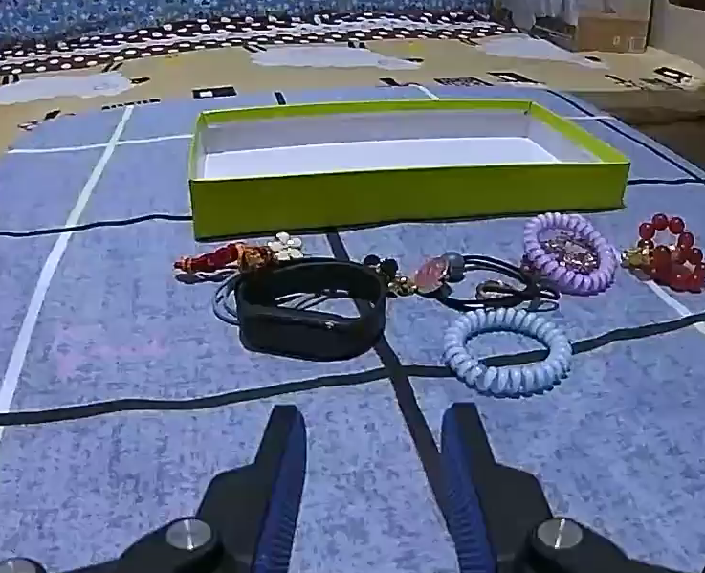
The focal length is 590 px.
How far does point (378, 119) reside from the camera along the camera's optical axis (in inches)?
18.04

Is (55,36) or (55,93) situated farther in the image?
(55,36)

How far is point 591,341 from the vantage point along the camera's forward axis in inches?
9.57

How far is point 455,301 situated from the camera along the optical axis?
0.27 meters

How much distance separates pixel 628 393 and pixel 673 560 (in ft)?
0.26

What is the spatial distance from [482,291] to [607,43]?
55.64 inches

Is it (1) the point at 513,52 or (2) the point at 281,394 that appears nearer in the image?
(2) the point at 281,394

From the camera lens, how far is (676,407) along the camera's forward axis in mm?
203

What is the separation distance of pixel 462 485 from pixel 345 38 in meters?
1.41

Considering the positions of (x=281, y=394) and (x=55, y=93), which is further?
(x=55, y=93)

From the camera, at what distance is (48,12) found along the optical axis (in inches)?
50.38

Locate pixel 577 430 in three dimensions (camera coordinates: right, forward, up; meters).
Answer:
(0.080, 0.195, -0.052)

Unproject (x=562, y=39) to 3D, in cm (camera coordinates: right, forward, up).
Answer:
(55.1, 137.9, 64.7)

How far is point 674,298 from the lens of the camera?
0.28 m

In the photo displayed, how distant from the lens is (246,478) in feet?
0.31

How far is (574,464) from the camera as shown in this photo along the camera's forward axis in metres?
0.18

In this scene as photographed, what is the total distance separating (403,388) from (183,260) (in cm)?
13.2

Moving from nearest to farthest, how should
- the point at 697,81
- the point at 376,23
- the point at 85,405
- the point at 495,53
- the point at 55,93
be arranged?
the point at 85,405, the point at 55,93, the point at 697,81, the point at 495,53, the point at 376,23

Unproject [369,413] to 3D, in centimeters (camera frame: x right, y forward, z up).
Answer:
(0.6, 20.5, -4.5)

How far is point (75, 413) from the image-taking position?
0.20 meters

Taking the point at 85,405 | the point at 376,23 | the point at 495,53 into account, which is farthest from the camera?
the point at 376,23

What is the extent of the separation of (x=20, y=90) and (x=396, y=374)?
107.9 cm

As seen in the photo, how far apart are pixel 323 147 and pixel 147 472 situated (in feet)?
1.05
